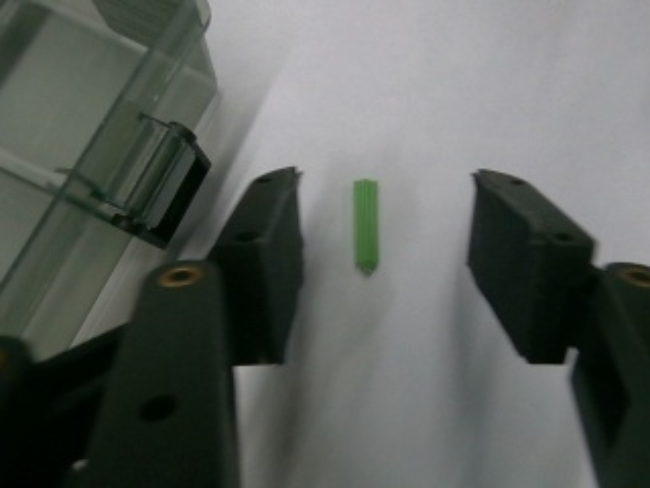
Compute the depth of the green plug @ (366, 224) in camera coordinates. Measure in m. Somewhere near 0.124m.
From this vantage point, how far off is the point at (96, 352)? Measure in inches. Roughly 2.9in.
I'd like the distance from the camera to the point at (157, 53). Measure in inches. About 3.6in.
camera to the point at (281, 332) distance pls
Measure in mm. Somewhere near 90mm.
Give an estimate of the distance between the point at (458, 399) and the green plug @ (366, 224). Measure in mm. My estimate is 56mm.
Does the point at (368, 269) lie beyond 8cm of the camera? Yep.
